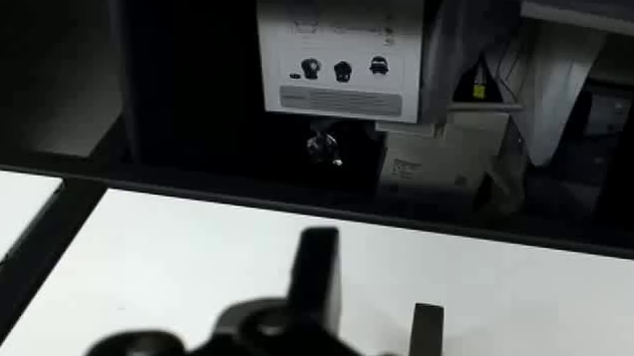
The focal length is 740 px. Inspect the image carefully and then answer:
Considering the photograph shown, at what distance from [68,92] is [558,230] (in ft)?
1.999

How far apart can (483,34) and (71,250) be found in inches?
14.66

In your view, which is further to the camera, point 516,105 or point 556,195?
point 556,195

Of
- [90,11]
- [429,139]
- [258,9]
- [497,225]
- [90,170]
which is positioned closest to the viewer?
[497,225]

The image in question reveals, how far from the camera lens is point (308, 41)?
21.29 inches

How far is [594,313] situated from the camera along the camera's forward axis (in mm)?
312

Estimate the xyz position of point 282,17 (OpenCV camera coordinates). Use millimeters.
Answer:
(-24, -115, 533)

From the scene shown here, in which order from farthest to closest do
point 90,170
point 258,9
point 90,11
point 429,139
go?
point 90,11, point 429,139, point 258,9, point 90,170

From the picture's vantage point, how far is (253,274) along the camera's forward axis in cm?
33.4

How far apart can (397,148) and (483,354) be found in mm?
362

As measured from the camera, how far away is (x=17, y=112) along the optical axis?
2.759ft

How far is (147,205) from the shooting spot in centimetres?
37.0

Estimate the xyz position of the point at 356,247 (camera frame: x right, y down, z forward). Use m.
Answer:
(0.019, 0.033, 0.346)

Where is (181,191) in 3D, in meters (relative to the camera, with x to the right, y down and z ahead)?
(-0.066, 0.007, 0.374)

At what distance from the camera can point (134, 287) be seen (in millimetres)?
329

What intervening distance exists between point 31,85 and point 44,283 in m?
0.539

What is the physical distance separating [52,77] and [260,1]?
0.364 meters

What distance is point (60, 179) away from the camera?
1.265ft

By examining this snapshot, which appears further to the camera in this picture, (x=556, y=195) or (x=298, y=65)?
(x=556, y=195)

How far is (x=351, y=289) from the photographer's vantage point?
326mm

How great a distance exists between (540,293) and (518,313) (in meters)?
0.017

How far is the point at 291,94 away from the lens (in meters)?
0.577

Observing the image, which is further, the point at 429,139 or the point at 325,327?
the point at 429,139
